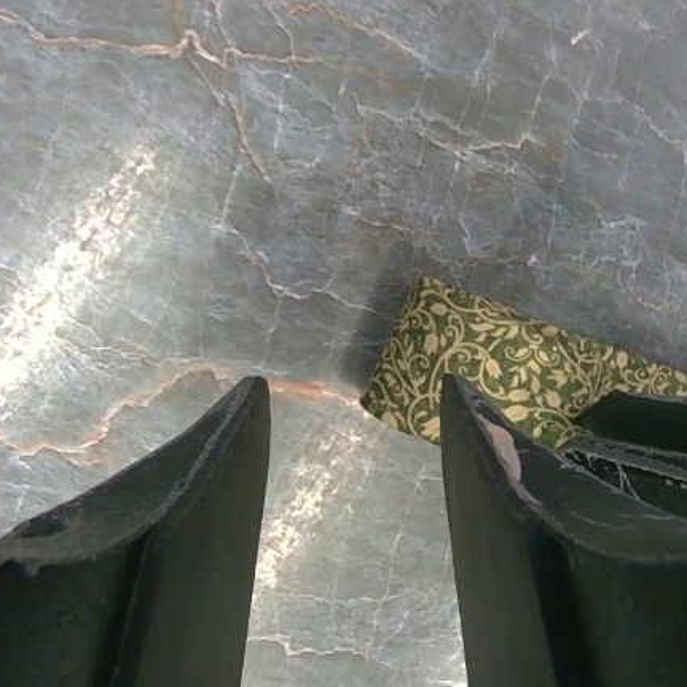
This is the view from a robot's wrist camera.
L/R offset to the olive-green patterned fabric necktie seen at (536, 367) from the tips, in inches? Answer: right by 1.9 inches
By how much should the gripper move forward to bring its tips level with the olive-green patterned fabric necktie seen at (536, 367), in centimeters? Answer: 2.4 centimeters
